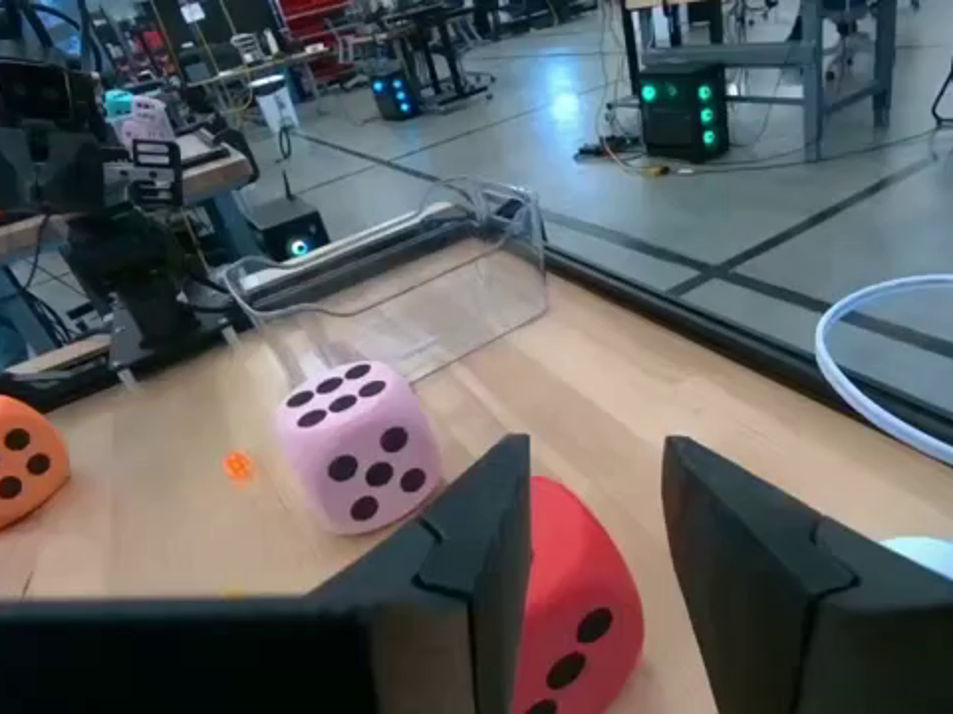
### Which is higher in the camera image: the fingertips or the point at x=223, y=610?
the fingertips

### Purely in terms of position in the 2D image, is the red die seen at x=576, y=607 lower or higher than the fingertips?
lower

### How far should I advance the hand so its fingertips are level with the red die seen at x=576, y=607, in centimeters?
9.4

